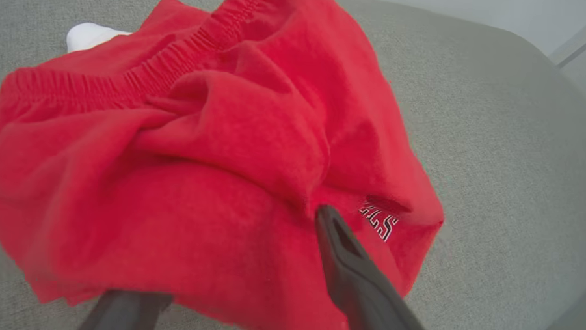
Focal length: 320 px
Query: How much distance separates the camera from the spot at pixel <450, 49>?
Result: 44.1 cm.
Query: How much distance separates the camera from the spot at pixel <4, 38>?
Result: 20.9 cm.
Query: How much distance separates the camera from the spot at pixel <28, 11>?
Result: 22.4 cm.
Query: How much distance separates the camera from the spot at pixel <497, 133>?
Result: 36.9 cm.
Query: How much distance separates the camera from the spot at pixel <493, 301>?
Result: 23.3 cm.
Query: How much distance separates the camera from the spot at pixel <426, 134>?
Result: 31.4 cm.
